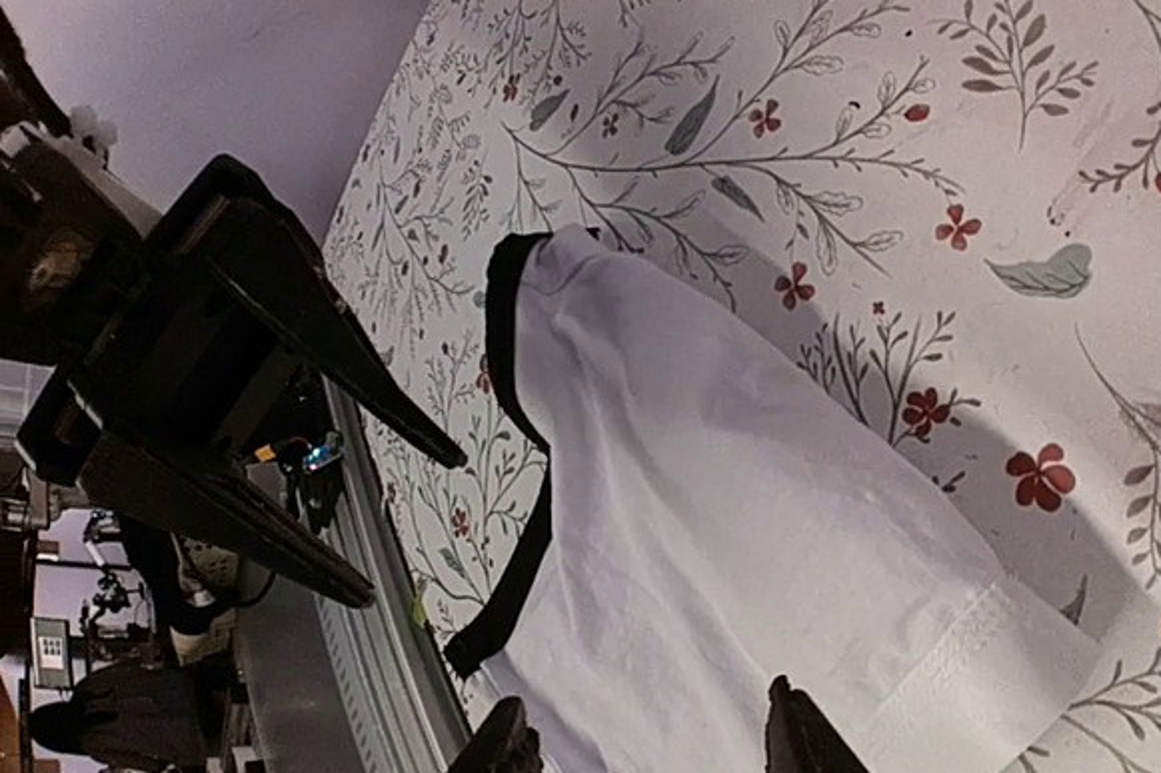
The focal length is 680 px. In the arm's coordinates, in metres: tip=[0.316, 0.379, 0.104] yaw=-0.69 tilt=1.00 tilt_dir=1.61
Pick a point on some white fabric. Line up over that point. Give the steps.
White fabric: at (744, 540)
Where the gripper would land: (865, 654)
Error right in the image ≈ -0.034 m
Error up in the image ≈ 0.027 m
Image right, in the arm's axes = (cos(yaw), sin(yaw)) = (cos(-0.69), sin(-0.69)) = (0.771, -0.637)
Image up, in the arm's axes = (-sin(yaw), cos(yaw)) = (0.637, 0.771)
Move = error right × image right + error up × image up = -0.034 × (0.771, -0.637) + 0.027 × (0.637, 0.771) = (-0.009, 0.042) m
Goal = tip + move = (0.316, 0.379) + (-0.009, 0.042) = (0.307, 0.421) m
Length of the move = √((-0.009)² + 0.042²) = 0.043 m
Already lined up (within 0.02 m)? 0.043 ≥ 0.02, so no
